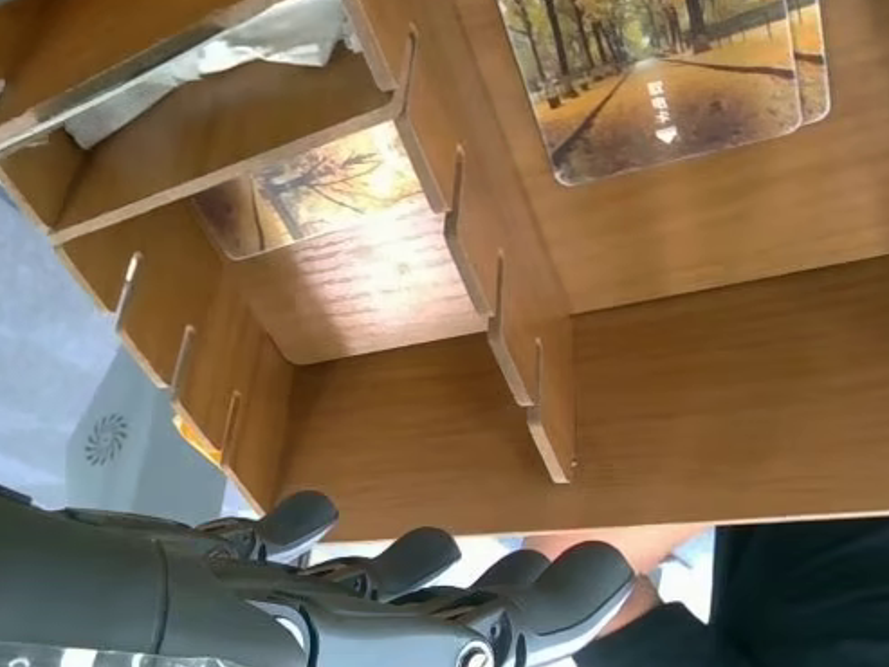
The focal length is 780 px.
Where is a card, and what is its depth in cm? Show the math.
Location: (648, 29)
Edges: (518, 67), (791, 41)
Size in the image = sqrt((791 - 518)^2 + (67 - 41)^2) = 274 px
Physical size ≈ 5.6 cm
Depth = focal length * physical size / size in the image = 780 * 5.6 / 274 = 15.9 cm
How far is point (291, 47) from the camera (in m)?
0.159
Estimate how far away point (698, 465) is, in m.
0.184
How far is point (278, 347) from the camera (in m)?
0.260
